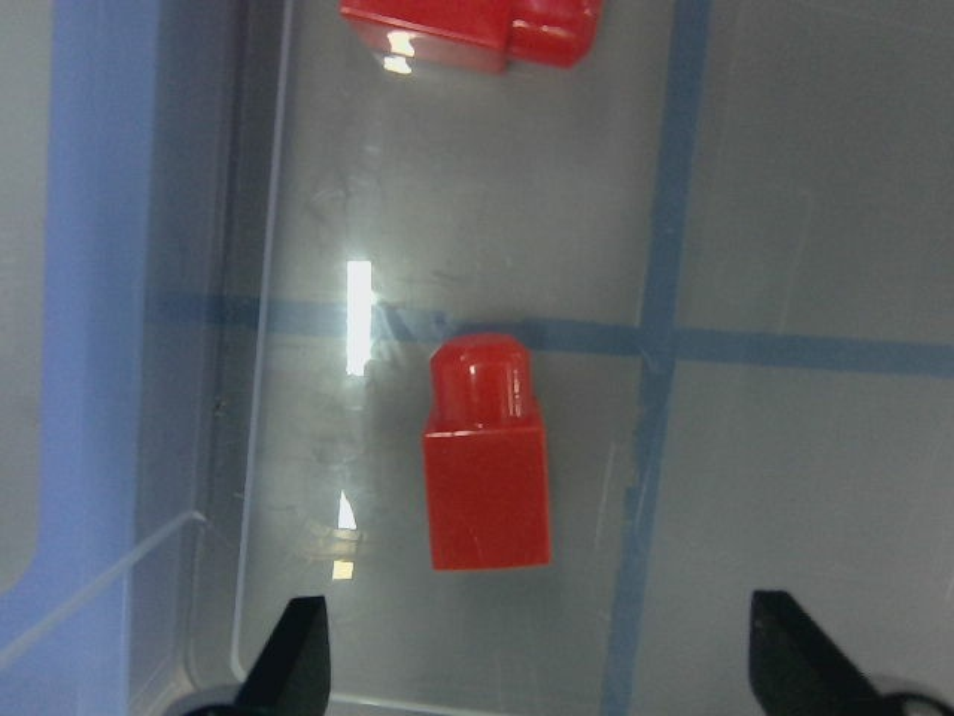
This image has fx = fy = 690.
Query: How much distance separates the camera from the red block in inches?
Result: 6.5in.
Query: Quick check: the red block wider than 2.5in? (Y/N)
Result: N.
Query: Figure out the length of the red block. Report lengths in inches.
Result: 2.3in.
